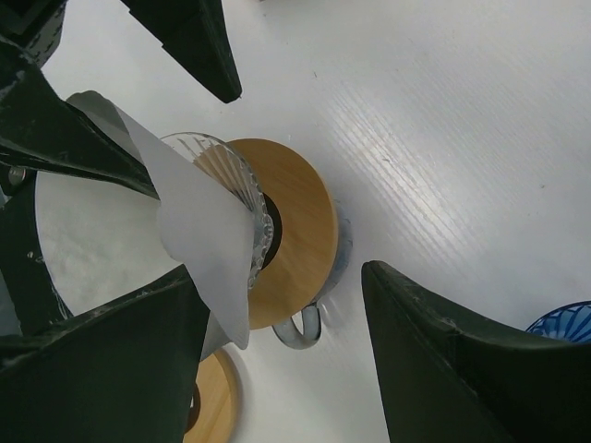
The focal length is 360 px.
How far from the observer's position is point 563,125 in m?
0.265

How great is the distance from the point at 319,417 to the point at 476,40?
1.102 ft

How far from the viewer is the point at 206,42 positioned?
0.173 meters

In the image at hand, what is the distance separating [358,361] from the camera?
294 millimetres

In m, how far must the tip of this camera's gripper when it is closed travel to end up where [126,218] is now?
0.087

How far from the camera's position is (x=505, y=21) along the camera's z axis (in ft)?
0.939

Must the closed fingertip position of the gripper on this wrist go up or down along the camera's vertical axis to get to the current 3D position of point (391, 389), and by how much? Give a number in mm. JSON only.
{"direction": "down", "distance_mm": 31}

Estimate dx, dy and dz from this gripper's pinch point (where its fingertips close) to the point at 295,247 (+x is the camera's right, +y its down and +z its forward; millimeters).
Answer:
(4, -2, 64)

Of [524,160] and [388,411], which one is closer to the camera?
[388,411]

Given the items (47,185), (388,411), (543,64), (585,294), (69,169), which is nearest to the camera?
(388,411)

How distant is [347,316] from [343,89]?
199mm

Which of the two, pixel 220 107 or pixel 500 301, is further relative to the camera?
pixel 220 107

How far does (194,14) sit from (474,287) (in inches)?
10.10

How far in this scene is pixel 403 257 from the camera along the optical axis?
0.292 meters

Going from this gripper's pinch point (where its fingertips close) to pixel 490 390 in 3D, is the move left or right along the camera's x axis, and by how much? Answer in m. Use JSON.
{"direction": "right", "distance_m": 0.032}

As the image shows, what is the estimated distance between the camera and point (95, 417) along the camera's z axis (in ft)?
0.213

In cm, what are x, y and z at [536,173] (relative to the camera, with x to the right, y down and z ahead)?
(18.1, -3.4, 26.7)

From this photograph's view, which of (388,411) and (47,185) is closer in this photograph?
(388,411)

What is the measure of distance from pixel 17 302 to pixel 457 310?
0.514 m

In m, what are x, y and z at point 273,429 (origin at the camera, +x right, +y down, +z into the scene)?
(-0.017, 0.183, 0.311)

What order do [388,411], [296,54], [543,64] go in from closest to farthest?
1. [388,411]
2. [543,64]
3. [296,54]

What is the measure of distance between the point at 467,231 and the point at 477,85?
4.63 inches

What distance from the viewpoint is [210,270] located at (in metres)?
0.132

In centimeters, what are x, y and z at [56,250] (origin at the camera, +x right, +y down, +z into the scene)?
(-11.0, 1.5, 16.7)

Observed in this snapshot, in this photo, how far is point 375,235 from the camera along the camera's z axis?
30.1cm

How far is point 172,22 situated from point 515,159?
0.253m

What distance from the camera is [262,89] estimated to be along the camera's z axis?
1.163ft
